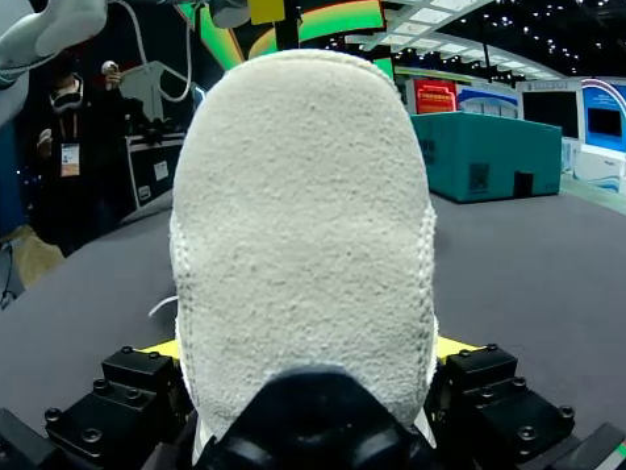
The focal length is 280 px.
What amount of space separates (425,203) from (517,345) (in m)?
0.12

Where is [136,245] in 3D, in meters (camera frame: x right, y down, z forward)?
(-0.244, 0.014, 0.331)

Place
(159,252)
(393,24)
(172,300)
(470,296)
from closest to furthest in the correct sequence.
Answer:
(470,296)
(172,300)
(159,252)
(393,24)

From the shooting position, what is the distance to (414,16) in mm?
5201

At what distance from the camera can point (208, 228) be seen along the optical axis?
60 mm

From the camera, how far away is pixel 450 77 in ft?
20.14

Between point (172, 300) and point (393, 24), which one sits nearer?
point (172, 300)

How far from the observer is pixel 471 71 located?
5.92 meters

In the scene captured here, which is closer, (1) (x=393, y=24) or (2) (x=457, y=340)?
(2) (x=457, y=340)

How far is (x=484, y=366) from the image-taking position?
0.06 m

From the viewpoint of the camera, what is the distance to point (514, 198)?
396 millimetres

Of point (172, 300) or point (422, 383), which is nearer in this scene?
point (422, 383)

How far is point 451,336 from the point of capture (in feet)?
0.46

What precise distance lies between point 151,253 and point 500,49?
8458 mm

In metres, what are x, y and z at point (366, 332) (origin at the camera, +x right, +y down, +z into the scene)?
(0.011, 0.021, 0.057)

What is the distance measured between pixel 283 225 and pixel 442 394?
0.237 ft

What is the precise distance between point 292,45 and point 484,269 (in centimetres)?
26.2

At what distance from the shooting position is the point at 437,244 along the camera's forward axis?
0.856 ft

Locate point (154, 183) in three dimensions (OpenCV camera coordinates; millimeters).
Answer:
(-1314, -428, 2029)

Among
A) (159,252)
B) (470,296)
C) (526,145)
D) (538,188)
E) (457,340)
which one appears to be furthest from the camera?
(538,188)

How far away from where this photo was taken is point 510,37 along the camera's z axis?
4140mm

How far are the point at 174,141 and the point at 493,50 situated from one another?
25.718ft

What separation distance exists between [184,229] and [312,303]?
3.5cm
